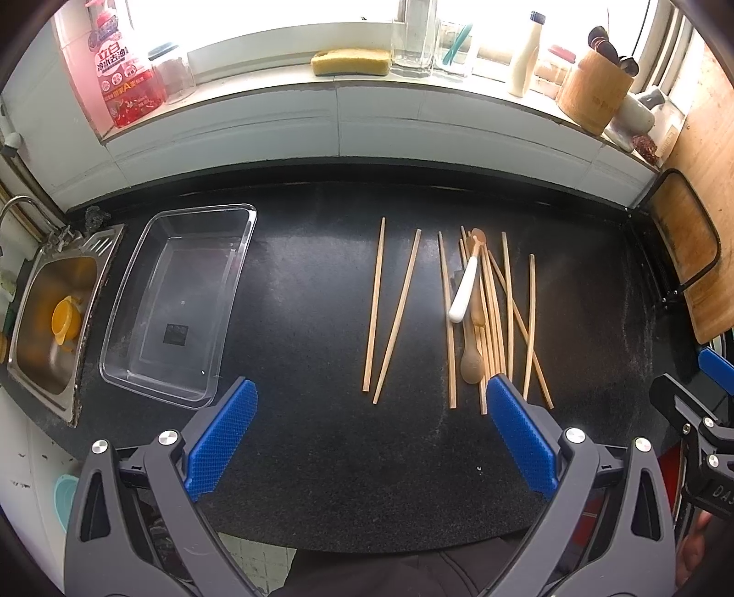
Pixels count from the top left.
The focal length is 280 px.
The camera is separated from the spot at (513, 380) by 12 inches.
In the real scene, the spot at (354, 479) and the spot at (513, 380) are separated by 9 inches, point to point.
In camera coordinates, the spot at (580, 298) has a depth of 14 inches.
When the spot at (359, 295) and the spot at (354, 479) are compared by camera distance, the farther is the spot at (359, 295).
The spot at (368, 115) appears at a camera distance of 13 inches.
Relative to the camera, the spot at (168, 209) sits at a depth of 16 inches.
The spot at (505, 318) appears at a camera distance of 13 inches.
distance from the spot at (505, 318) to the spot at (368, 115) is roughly 13 inches
